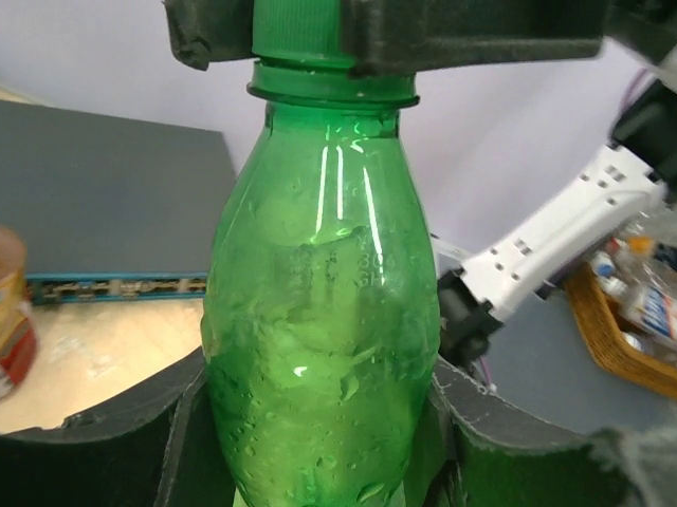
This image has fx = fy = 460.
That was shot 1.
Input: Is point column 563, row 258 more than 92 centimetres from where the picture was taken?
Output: no
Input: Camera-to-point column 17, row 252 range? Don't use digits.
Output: thirty-two centimetres
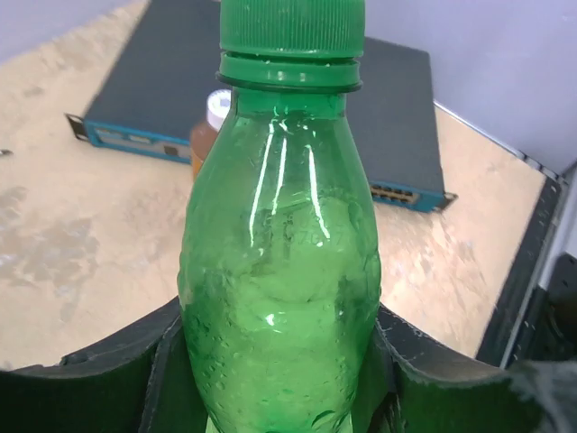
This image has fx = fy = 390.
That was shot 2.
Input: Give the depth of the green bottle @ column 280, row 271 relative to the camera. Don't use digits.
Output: eight centimetres
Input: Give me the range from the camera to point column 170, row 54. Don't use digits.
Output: fifty-three centimetres
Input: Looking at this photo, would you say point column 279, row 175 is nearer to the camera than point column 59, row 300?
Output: yes
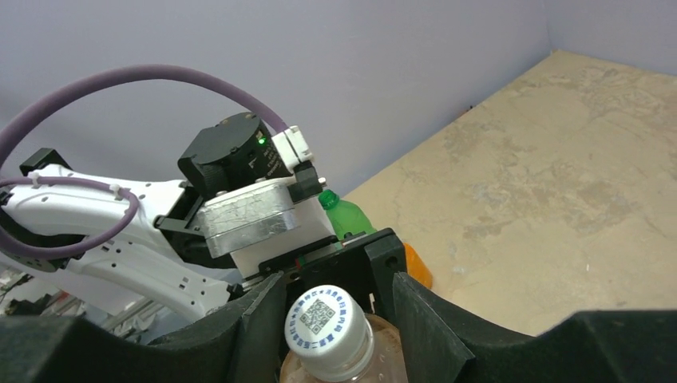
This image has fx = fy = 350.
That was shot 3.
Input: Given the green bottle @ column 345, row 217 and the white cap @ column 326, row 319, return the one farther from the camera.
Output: the green bottle
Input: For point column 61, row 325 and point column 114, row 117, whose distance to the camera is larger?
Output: point column 114, row 117
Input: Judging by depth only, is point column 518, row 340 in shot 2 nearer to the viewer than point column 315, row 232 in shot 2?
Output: no
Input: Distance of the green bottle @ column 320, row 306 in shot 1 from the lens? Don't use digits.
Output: eight centimetres
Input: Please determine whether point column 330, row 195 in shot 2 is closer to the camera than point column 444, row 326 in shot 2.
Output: yes
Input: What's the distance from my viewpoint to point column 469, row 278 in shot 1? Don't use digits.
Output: forty-seven centimetres
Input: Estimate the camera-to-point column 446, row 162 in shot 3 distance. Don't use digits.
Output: sixty-nine centimetres
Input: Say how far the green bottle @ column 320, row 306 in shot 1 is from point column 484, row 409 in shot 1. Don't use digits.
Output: three centimetres
